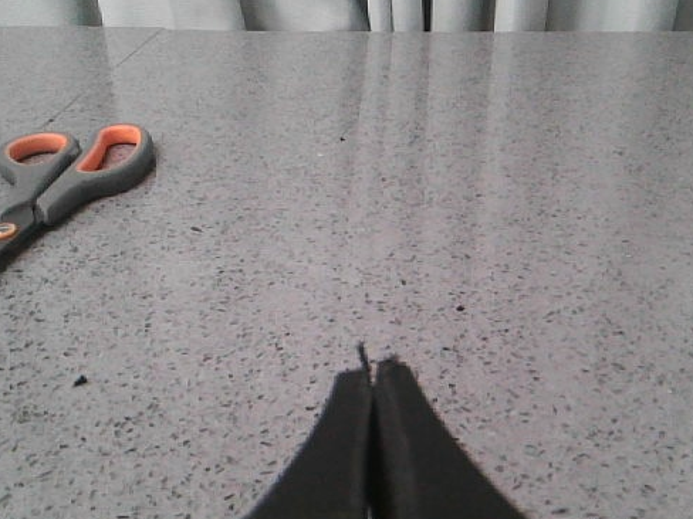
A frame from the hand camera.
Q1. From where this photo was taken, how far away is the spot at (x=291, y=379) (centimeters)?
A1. Roughly 22.8 centimeters from the viewpoint.

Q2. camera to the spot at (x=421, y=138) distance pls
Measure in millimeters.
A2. That's 399 millimeters.

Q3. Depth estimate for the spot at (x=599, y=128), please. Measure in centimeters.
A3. Approximately 40.5 centimeters.

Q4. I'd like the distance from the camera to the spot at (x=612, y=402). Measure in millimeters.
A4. Estimated at 214 millimeters.

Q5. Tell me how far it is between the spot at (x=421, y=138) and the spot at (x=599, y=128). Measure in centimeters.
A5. Roughly 10.8 centimeters.

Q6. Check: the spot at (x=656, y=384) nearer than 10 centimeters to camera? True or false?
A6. False

